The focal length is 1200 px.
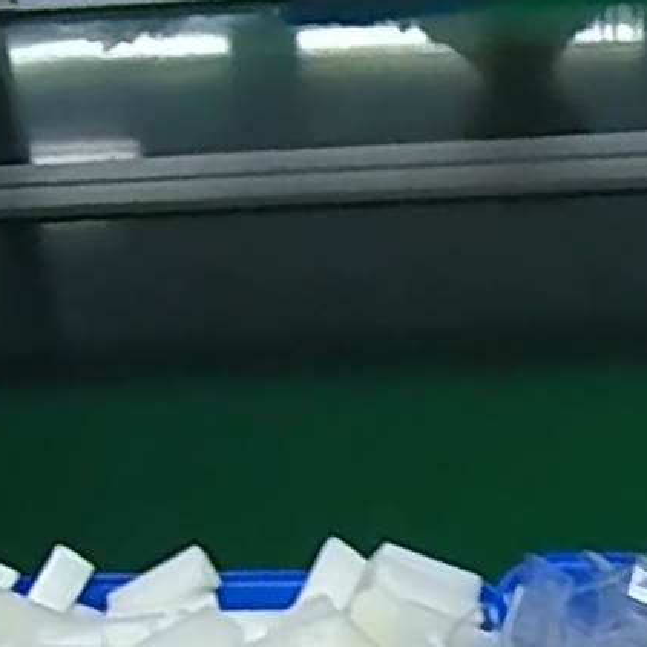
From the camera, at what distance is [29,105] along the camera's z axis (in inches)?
58.16

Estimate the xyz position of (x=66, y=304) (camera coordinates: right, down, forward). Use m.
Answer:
(-0.280, -0.021, 1.317)

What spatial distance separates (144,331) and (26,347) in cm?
12.7

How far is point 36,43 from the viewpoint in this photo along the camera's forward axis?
1430mm

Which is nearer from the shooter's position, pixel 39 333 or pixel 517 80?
pixel 39 333

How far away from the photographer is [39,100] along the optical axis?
1496 mm

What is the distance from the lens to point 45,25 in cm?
142.7

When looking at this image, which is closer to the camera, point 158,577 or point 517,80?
point 158,577

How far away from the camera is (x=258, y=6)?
1456mm

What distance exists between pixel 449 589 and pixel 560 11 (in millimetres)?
1363

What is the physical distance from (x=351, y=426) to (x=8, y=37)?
2.036 feet

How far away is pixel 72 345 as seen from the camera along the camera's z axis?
4.328ft

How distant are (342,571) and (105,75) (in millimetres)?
1164

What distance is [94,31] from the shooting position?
4.846 feet

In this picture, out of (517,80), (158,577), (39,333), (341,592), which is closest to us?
(341,592)

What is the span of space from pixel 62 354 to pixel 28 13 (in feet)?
1.33

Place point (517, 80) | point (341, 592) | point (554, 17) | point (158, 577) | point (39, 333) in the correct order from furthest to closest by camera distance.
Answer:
point (517, 80), point (554, 17), point (39, 333), point (158, 577), point (341, 592)

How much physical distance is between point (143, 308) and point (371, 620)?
0.92 metres

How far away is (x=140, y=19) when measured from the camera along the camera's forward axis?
4.921 ft

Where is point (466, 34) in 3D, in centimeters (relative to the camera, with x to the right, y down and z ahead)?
(22.7, -45.8, 187.3)

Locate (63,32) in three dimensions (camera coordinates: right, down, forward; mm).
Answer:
(-317, -354, 1448)

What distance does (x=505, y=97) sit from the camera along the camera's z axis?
197.1cm

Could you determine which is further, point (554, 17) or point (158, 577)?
point (554, 17)
